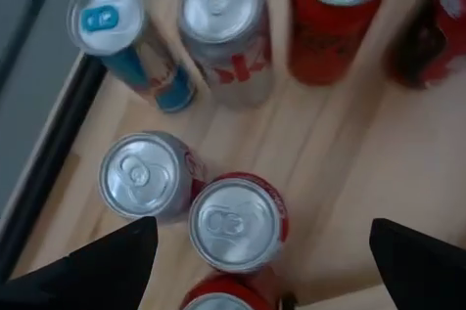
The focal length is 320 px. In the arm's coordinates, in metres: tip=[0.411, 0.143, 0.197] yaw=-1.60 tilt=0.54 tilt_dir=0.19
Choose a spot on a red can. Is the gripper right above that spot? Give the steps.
Red can: at (238, 224)
Spot straight below the gripper: (272, 235)
Gap right in the image ~ -0.019 m
Gap up in the image ~ 0.005 m
Image right, in the arm's axes = (cos(yaw), sin(yaw)) = (cos(-1.60), sin(-1.60)) = (-0.029, -1.000)
Image up, in the arm's axes = (-sin(yaw), cos(yaw)) = (1.000, -0.029)
Move = gap right * image right + gap up * image up = -0.019 * (-0.029, -1.000) + 0.005 * (1.000, -0.029) = (0.006, 0.019) m
New position = tip + move = (0.411, 0.143) + (0.006, 0.019) = (0.417, 0.162) m
Distance to move = sqrt(0.006**2 + 0.019**2) = 0.01992 m
Lined up (within 0.02 m)? 0.01992 < 0.02, so yes
